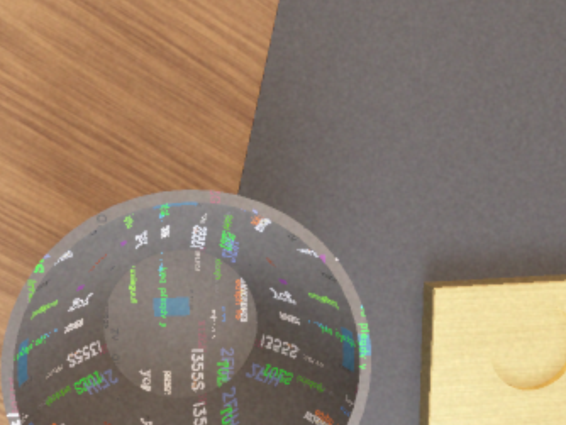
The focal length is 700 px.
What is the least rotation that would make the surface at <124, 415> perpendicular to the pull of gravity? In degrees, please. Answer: 59
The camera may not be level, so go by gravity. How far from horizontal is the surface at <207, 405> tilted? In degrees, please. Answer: 57
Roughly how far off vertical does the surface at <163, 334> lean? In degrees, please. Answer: 90
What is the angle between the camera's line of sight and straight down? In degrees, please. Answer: 14
